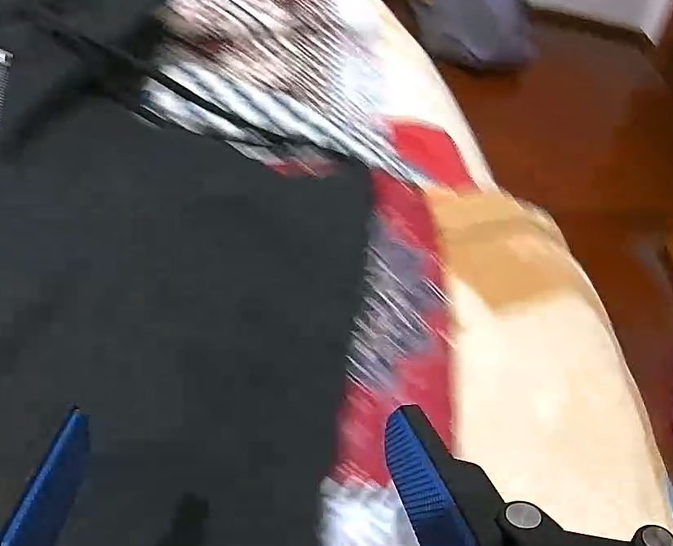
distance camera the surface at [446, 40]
48.8 in
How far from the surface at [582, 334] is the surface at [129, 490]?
10.5 in
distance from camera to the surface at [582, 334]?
11.3 in
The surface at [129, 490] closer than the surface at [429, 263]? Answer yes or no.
yes
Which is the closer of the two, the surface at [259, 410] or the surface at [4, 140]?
the surface at [259, 410]
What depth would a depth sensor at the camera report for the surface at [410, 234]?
12.0 in
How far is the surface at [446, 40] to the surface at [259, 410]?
50.5 in
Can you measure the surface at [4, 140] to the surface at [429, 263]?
11.0 in
